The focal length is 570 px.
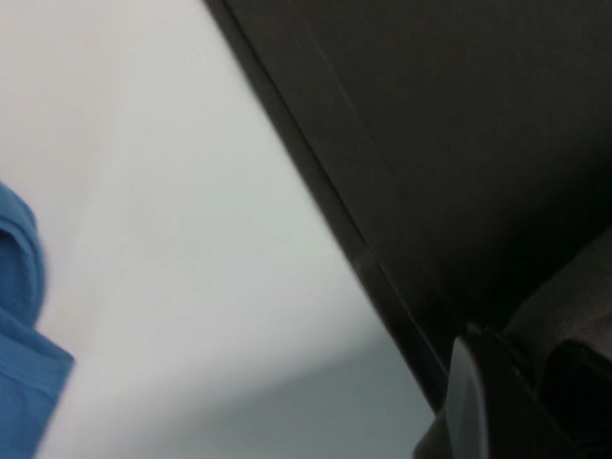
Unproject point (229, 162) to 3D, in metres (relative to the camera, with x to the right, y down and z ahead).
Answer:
(-0.031, -0.027, 0.233)

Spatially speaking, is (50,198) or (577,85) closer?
(577,85)

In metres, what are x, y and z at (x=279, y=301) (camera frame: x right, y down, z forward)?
(-0.011, 0.029, 0.235)

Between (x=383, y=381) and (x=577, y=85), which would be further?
(x=383, y=381)

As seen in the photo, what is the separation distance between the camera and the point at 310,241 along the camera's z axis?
234 millimetres

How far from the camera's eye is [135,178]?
234mm

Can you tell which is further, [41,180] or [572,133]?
[41,180]

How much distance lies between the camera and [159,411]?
0.238m

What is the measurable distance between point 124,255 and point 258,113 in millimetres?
80

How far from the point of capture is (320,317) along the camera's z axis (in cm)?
23.5

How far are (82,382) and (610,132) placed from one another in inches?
8.74

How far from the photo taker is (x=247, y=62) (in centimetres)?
22.8

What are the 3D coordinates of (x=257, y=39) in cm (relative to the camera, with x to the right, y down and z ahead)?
(-1.9, -7.3, 22.2)

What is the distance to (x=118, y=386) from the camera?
238 mm

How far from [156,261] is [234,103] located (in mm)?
72

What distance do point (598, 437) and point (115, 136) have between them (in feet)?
0.660

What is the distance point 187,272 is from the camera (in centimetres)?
23.5

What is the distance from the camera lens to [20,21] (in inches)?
9.12

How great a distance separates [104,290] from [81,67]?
9.1cm

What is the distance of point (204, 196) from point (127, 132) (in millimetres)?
41

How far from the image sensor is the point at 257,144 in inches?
9.17
